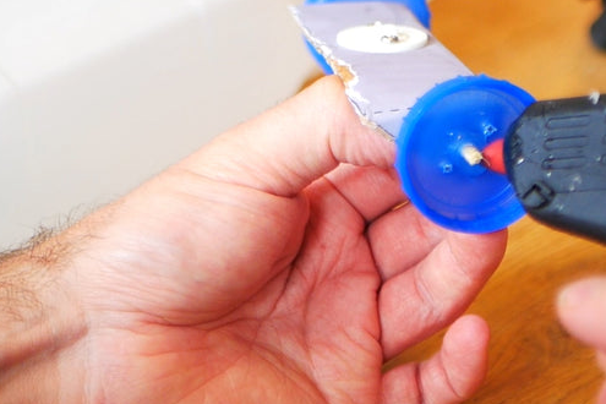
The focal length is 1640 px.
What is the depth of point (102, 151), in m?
0.548
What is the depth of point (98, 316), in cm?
44.5
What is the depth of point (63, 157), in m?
0.539
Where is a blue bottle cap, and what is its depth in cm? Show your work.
Position in the image: (447, 159)
Opposite edges: (454, 229), (464, 76)
Span in pixels = √((464 - 454)² + (229 - 76)²) = 153 px
Physical span ≈ 3.9 cm
Depth = focal length · physical span / span in pixels = 1640 · 3.9 / 153 = 41.8 cm
